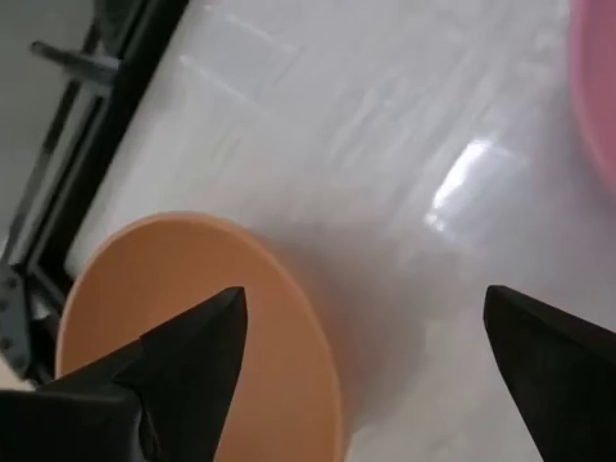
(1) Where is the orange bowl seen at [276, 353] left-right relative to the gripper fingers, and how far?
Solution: 0.039 m to the left
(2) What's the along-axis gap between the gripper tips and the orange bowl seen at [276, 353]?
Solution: 0.104 m
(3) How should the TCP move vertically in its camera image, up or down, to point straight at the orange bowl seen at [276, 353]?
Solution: down
